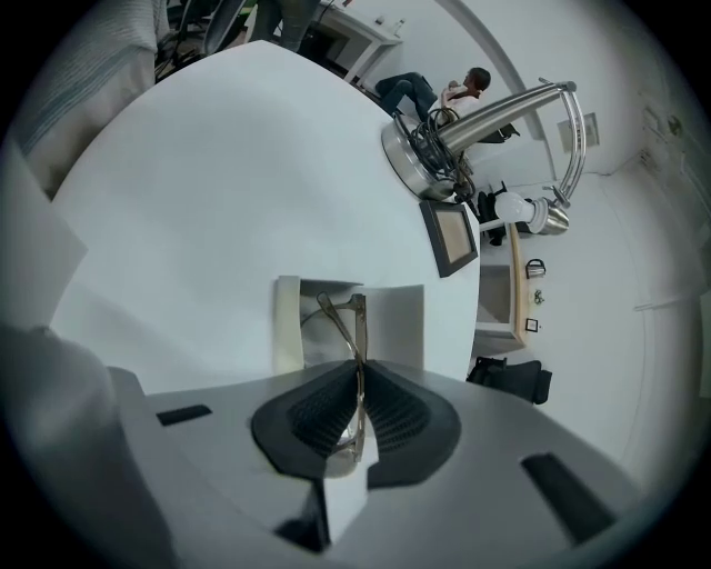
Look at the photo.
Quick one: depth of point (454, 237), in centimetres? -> Maybe 26.4 cm.
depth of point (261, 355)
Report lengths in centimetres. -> Close to 10.3 cm.
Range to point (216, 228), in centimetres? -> The depth is 9.3 cm.
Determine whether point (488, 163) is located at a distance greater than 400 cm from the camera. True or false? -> False
